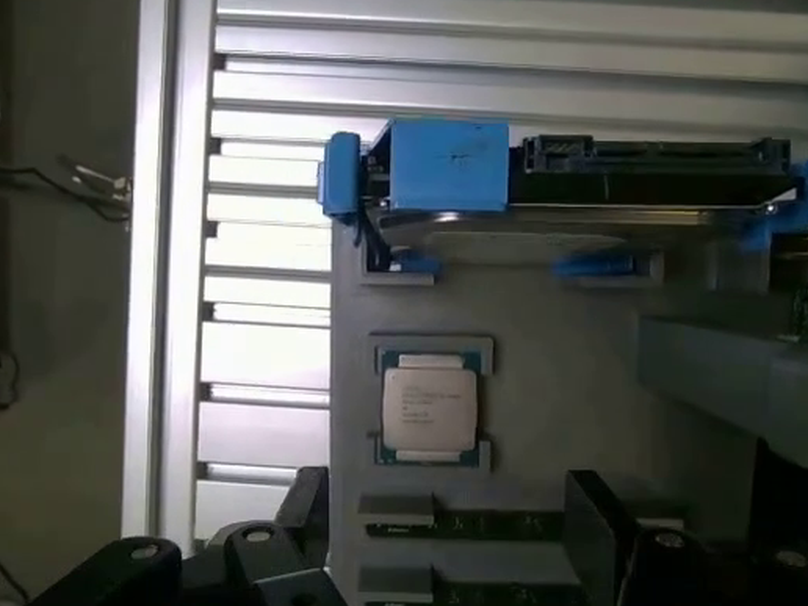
lens-to-cpu located at column 429, row 404 distance - 28.0 centimetres
true width of the cpu located at column 429, row 404 - 4.3 centimetres
